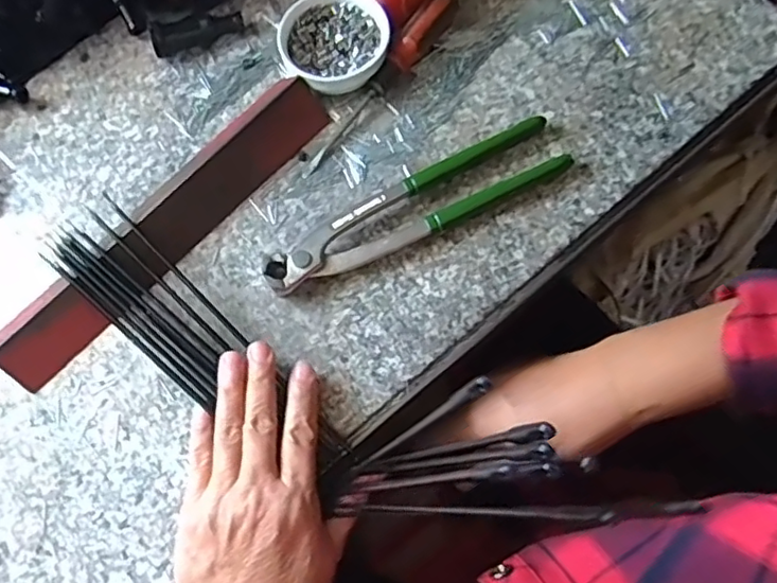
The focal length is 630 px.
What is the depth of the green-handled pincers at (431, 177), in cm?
38.7
